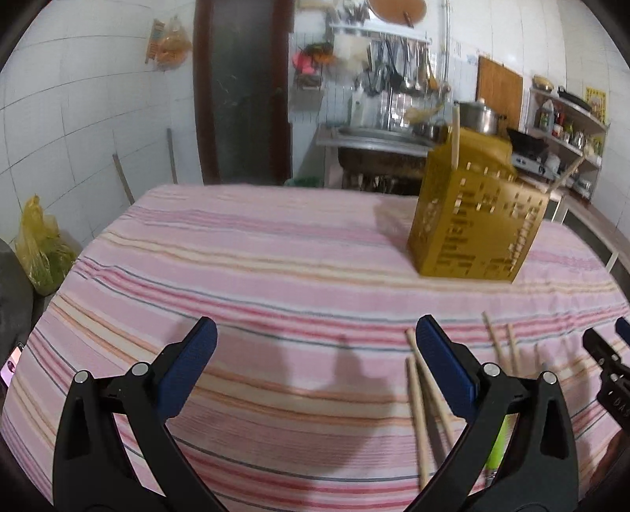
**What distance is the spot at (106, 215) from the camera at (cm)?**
approx. 90.0 cm

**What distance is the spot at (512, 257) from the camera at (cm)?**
approx. 23.0 cm

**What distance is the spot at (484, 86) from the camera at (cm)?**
approx. 103.4 cm

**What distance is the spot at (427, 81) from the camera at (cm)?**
approx. 106.0 cm

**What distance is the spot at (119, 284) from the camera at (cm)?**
approx. 21.2 cm

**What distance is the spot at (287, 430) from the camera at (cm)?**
approx. 13.0 cm

